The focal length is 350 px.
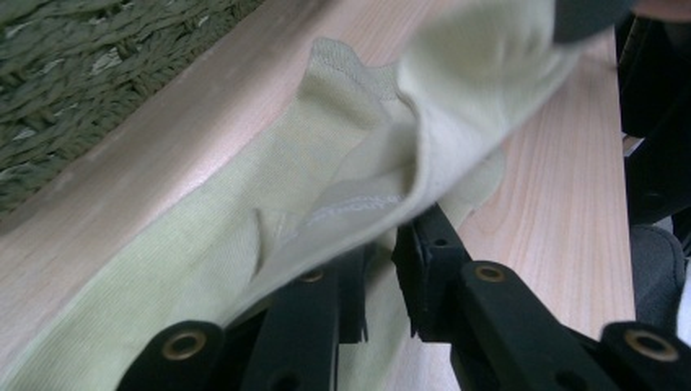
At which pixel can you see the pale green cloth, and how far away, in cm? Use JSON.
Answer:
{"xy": [326, 188], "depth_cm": 10.8}

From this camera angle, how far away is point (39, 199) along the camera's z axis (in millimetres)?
95

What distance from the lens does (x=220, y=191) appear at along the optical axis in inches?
4.40

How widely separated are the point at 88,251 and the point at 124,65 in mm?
53

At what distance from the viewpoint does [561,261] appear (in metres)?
0.143

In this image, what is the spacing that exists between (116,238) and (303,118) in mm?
74

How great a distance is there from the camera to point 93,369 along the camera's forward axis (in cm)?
7.5

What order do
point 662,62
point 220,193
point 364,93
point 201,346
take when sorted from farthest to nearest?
1. point 662,62
2. point 364,93
3. point 220,193
4. point 201,346

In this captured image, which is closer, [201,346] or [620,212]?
[201,346]

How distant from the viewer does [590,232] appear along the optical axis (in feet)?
0.516

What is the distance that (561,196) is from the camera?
16.2cm

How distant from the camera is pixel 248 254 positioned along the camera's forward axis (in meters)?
0.090

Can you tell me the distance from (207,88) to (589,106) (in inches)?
8.36

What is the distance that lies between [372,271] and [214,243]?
0.141ft

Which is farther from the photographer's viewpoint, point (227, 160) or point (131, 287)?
point (227, 160)

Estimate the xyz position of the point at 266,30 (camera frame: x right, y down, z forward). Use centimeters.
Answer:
(-3.4, -7.2, 15.3)

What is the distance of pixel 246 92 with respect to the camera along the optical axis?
0.134 m

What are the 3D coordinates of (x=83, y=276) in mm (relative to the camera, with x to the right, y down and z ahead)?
(-67, 21, 90)
